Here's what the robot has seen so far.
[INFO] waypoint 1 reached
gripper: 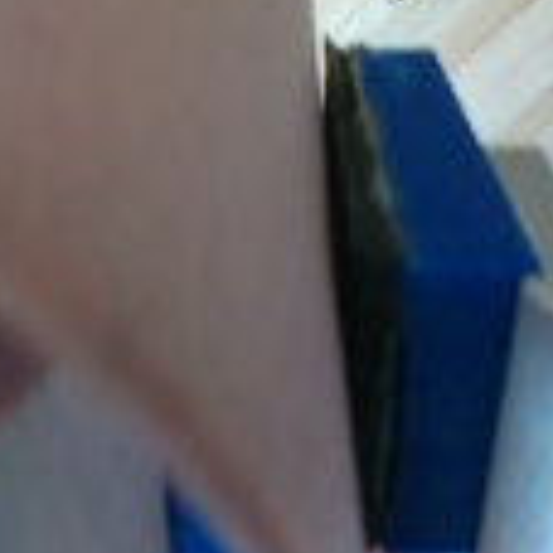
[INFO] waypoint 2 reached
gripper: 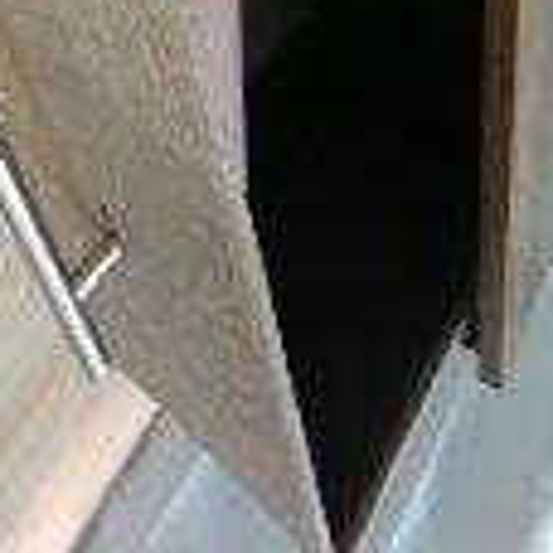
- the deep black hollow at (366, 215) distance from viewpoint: 40.1 centimeters
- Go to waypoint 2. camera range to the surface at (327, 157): 43.0 centimeters
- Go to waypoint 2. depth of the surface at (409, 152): 41.7 centimeters
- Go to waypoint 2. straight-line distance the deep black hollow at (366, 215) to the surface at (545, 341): 45.9 centimeters
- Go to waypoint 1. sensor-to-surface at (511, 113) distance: 65.1 centimeters
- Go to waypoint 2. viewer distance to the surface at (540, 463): 68.6 centimeters
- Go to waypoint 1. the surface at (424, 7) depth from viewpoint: 62.4 centimeters
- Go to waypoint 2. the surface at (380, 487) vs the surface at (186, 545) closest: the surface at (380, 487)
